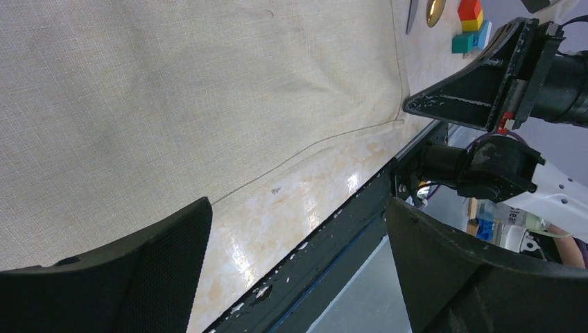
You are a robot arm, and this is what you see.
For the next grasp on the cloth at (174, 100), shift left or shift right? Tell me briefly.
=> From what I can see, left.
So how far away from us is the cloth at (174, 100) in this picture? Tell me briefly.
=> About 19.6 cm from the camera.
